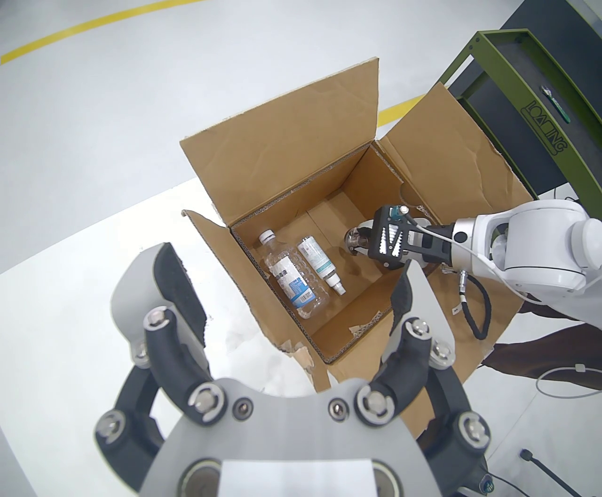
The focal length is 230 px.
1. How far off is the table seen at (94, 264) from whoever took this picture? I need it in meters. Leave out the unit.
0.41
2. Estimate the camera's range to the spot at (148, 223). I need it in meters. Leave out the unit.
0.45
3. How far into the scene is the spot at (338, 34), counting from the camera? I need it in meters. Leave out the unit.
1.61
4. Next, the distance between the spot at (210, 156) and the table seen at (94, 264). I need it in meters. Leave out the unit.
0.35
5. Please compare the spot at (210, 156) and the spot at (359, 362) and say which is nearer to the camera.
spot at (210, 156)
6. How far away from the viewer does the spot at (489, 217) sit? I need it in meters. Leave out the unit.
0.27
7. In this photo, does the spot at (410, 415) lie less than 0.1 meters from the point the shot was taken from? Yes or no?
no
